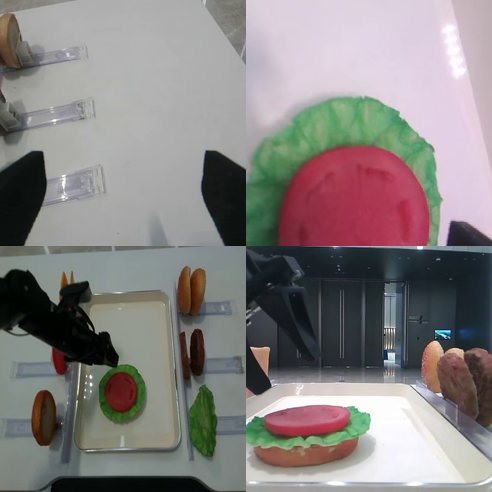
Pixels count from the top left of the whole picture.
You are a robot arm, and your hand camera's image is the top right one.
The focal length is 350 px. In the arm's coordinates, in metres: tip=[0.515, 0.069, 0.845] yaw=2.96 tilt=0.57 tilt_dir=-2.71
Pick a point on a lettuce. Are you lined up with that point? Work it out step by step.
Lettuce: at (268, 213)
Spot straight below the gripper: (310, 214)
Gap right in the image ≈ -0.013 m
Gap up in the image ≈ -0.001 m
Image right, in the arm's axes = (cos(yaw), sin(yaw)) = (cos(2.96), sin(2.96)) = (-0.984, 0.181)
Image up, in the arm's axes = (-sin(yaw), cos(yaw)) = (-0.181, -0.984)
Move = gap right × image right + gap up × image up = -0.013 × (-0.984, 0.181) + (-0.001) × (-0.181, -0.984) = (0.013, -0.001) m
New position = tip + move = (0.515, 0.069) + (0.013, -0.001) = (0.528, 0.068) m
Length of the move = √(0.013² + (-0.001)²) = 0.013 m
Lined up (within 0.02 m)? 0.013 < 0.02, so yes
